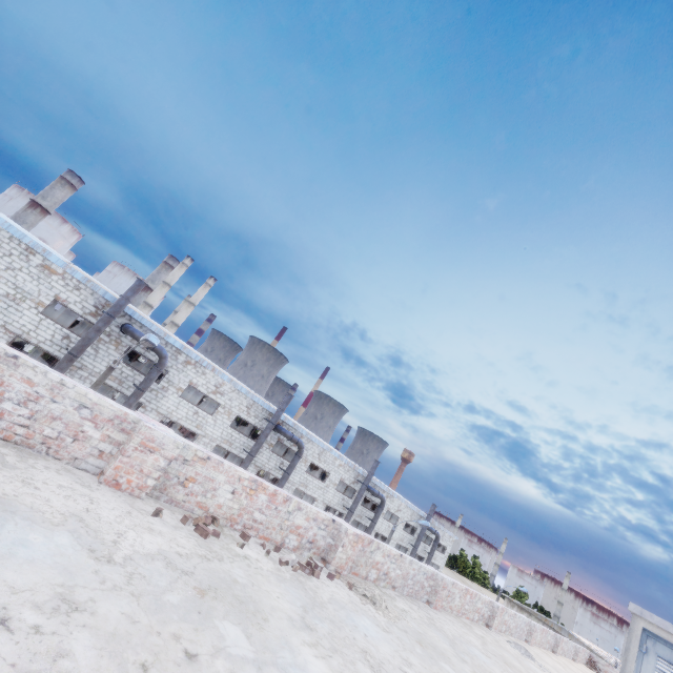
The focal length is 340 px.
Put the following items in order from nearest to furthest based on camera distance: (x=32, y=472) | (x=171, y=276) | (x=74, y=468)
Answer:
(x=32, y=472) < (x=74, y=468) < (x=171, y=276)

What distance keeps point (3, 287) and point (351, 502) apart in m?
31.9

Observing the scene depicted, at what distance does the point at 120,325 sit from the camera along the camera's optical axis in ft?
67.9

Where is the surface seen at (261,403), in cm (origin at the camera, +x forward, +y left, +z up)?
(2681, 599, -532)

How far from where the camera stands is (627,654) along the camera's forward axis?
5.18 metres

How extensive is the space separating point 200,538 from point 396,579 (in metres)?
6.00

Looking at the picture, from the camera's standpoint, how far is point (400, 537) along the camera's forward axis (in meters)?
39.9

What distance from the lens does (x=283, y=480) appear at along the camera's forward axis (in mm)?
27641

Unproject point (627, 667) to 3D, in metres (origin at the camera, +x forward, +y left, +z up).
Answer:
(5.11, -4.41, -5.02)

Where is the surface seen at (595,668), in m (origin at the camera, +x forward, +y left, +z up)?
(20.48, -15.78, -20.20)

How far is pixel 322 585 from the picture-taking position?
5.41 meters

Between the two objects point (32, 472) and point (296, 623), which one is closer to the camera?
point (32, 472)

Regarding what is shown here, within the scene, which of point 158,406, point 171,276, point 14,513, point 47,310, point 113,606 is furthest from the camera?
point 171,276

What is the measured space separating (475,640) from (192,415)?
68.0 feet

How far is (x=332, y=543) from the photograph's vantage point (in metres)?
6.70

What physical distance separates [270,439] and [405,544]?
25.1m

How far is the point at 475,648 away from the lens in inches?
303

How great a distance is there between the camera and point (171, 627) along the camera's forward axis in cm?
252

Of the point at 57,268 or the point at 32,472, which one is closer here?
the point at 32,472

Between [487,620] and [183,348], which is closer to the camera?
[487,620]

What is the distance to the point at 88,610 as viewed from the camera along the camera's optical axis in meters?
2.21

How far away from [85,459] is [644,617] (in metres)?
8.45

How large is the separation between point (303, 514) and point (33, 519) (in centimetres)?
433
